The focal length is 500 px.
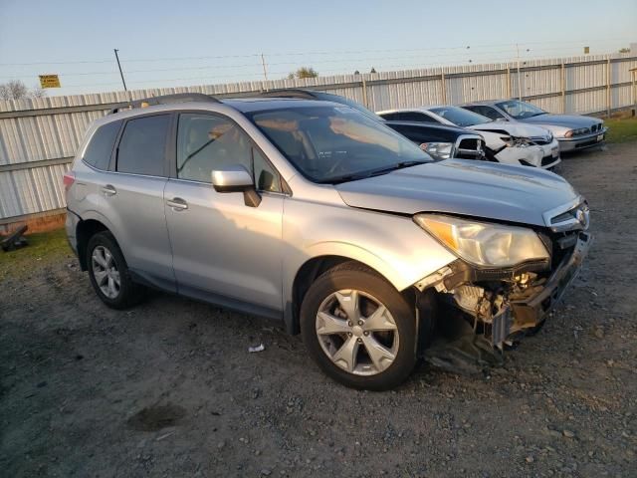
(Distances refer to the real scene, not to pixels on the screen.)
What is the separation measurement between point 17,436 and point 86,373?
29.6 inches

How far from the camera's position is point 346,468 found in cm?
252

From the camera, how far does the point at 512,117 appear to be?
12234 mm

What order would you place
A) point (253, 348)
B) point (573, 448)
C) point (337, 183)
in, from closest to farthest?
point (573, 448), point (337, 183), point (253, 348)

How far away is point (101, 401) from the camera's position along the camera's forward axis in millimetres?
3361

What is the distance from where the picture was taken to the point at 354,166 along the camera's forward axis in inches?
142

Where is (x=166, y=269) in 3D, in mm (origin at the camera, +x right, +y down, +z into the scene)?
(-1240, 248, 4125)

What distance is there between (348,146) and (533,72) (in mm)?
19578

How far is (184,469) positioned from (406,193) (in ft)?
6.33

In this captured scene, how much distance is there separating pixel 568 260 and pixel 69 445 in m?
3.13

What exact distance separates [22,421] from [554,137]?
10853 millimetres

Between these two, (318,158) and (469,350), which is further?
(318,158)

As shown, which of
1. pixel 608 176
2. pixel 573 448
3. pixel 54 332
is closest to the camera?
pixel 573 448

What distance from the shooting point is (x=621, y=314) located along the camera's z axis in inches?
147

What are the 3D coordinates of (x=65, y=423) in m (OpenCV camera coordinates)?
(-1.58, 1.15, 3.14)

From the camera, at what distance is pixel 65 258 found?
24.4ft

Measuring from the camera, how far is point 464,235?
8.86 ft

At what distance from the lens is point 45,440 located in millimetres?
2982

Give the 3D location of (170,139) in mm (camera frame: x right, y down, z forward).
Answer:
(-1197, -802, 4090)

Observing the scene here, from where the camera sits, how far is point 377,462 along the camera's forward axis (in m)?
2.54

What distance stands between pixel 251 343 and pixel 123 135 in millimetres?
2225

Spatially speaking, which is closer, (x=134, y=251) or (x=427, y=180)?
(x=427, y=180)

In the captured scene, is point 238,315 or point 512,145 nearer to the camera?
point 238,315
